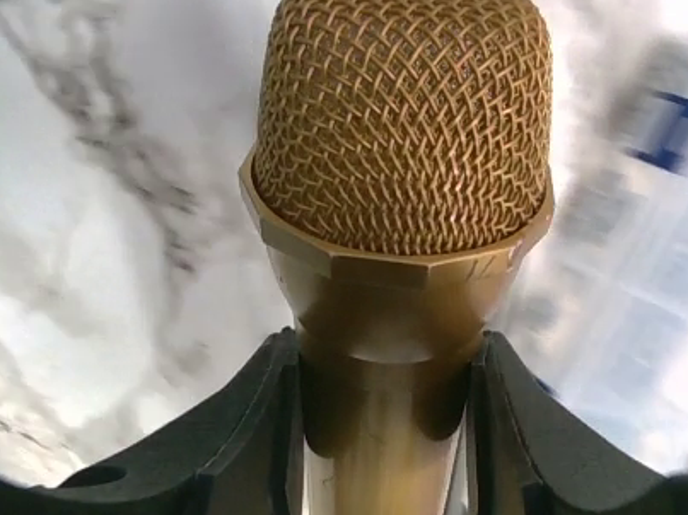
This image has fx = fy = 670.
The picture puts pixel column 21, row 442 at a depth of 206 mm.
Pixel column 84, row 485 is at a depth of 71 mm.
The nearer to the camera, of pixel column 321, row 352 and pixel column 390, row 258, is pixel column 390, row 258.
